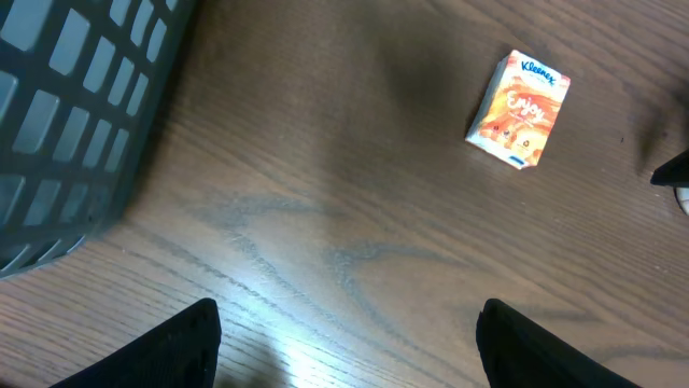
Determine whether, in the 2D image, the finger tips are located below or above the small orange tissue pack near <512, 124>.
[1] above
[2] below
2
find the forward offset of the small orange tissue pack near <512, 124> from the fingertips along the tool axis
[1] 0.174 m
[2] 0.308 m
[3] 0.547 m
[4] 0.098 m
1
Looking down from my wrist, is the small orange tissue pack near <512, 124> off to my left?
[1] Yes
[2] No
2
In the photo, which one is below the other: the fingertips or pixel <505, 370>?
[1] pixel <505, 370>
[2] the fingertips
1
